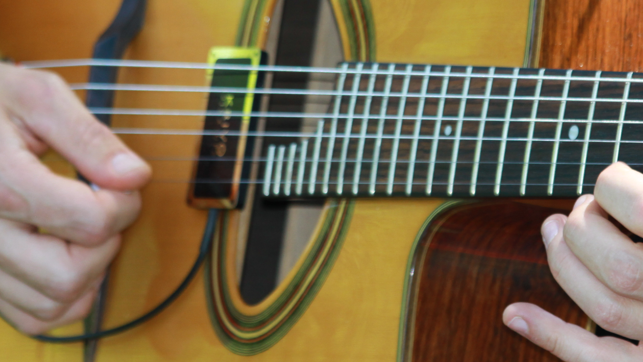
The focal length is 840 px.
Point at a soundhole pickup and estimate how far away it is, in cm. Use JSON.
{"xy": [227, 131], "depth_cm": 38.7}
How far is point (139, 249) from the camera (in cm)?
39.8
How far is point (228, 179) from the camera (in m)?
0.385
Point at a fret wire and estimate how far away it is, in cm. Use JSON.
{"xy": [458, 131], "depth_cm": 34.6}
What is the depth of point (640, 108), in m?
0.312
